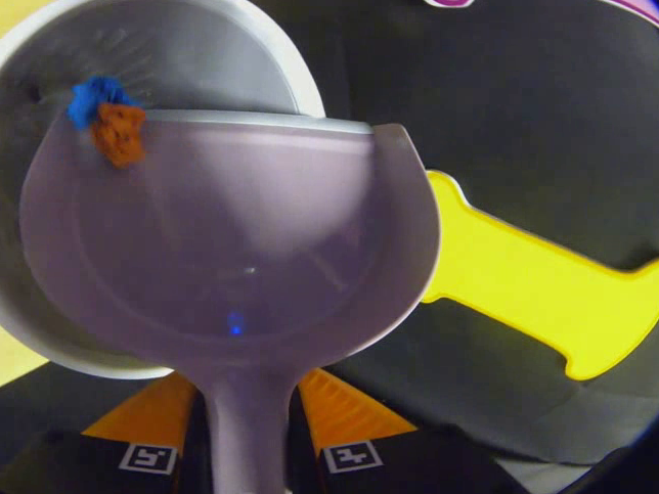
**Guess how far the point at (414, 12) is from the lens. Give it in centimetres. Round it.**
19

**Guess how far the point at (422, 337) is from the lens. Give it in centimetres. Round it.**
33

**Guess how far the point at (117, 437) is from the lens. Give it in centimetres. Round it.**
7

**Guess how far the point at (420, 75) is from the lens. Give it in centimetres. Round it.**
22

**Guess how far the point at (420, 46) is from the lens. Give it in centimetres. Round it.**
20

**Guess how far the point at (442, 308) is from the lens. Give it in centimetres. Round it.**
30

